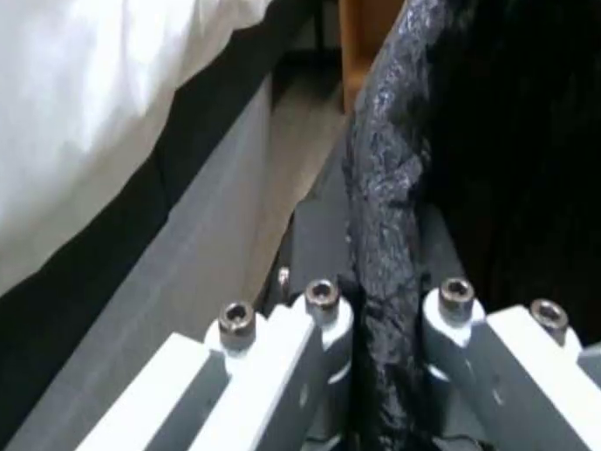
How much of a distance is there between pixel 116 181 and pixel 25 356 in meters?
0.119

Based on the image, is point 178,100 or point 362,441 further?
point 178,100

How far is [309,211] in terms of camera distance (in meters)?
0.114

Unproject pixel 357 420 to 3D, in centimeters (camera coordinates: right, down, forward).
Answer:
(1.3, 3.3, 9.7)

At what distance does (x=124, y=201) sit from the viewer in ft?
1.418

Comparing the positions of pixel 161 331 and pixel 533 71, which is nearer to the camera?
pixel 533 71

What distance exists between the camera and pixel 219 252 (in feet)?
1.978

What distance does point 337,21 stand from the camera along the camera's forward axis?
1.339 m

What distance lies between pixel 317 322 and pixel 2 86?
0.735 ft

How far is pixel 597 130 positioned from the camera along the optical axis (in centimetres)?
17.4

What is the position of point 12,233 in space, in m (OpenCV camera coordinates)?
(-0.172, 0.003, 0.262)

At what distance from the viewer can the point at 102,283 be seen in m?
0.415

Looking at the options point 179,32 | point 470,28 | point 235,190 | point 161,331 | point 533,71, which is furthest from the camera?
point 235,190

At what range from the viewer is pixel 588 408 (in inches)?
2.48

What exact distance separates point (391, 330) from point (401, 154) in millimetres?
34

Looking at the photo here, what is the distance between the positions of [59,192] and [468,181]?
0.251 metres

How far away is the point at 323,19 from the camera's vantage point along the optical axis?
1352 millimetres

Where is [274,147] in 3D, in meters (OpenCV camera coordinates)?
(-0.063, -0.145, 1.055)

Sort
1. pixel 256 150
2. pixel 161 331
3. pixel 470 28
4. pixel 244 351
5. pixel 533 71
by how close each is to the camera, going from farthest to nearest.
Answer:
1. pixel 256 150
2. pixel 161 331
3. pixel 533 71
4. pixel 470 28
5. pixel 244 351

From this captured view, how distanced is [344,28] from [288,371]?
1.053 metres

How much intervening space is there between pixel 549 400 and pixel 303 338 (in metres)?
0.042

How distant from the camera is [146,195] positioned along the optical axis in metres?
0.473

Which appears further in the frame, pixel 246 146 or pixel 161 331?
pixel 246 146
